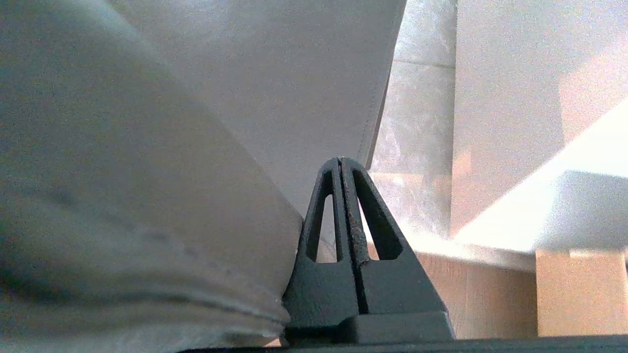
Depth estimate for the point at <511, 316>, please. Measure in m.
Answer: 0.68 m
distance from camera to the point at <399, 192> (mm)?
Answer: 838 mm
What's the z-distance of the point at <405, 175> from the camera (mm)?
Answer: 857 mm
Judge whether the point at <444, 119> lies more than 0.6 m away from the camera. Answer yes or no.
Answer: yes
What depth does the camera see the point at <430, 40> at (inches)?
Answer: 42 in
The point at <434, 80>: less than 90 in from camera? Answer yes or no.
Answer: yes
